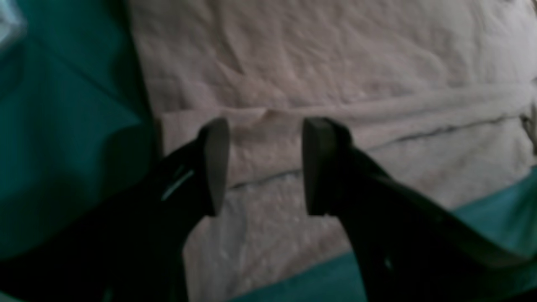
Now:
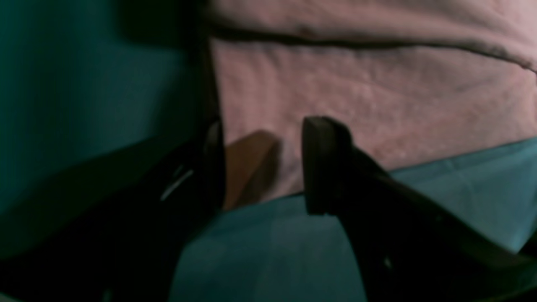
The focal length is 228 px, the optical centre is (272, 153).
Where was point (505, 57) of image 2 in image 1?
[455, 127]
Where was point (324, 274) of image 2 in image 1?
out of view
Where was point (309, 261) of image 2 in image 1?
out of view
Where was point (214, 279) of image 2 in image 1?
out of view
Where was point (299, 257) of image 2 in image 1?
out of view
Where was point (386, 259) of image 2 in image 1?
on the gripper
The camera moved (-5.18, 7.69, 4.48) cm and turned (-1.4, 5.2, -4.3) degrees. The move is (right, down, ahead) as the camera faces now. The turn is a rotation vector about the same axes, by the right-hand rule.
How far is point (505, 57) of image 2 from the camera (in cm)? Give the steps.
In image 1: (455, 127)
Lens distortion: small
With the camera's turn undone = (455, 127) rotated by (1.4, -5.2, 4.3) degrees = (425, 135)
Parallax in x = 425 − 505 = -80 px
Pixels from centre = 425 − 272 = 153 px
Depth = (focal length × move right − pixels from centre × move ahead) ÷ parallax = (228 × (-5.18) − 153 × 4.48) ÷ (-80) = (-1181.04 − 685.44) ÷ (-80) = -1866.48 ÷ (-80) = 23.3 cm
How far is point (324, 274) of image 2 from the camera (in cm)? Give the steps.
In image 1: out of view, so can't triangulate
Estimated depth ≈ 15.1 cm
